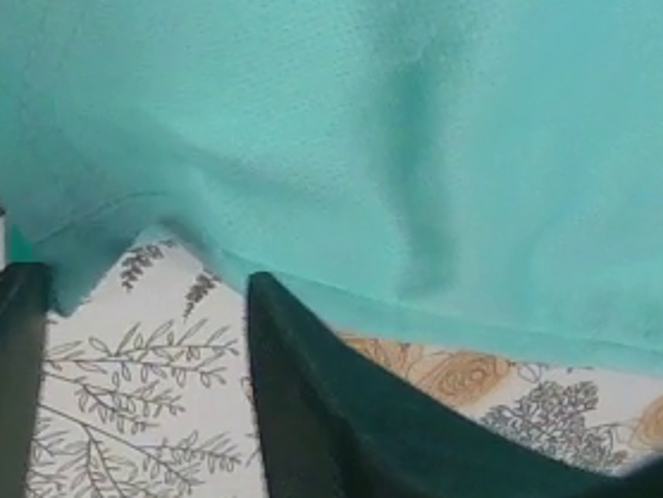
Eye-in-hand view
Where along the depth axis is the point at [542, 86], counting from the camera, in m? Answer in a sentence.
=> From where the picture was taken, the point at [542, 86] is about 0.193 metres away.
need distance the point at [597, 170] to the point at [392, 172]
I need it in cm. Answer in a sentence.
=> The distance from the point at [597, 170] to the point at [392, 172] is 5.5 centimetres.
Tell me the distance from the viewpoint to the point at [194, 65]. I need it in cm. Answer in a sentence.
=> Seen from the camera, the point at [194, 65] lies at a depth of 15.7 centimetres.
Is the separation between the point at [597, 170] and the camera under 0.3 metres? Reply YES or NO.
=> YES
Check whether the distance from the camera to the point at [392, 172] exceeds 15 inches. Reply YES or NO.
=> NO
